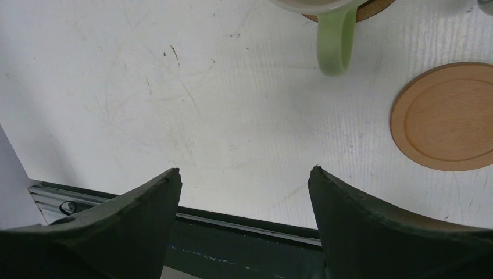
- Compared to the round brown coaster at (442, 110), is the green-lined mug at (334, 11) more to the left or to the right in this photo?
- left
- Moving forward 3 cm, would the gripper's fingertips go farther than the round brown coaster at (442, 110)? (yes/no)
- no
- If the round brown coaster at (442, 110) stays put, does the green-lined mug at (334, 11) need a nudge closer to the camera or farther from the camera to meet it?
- farther
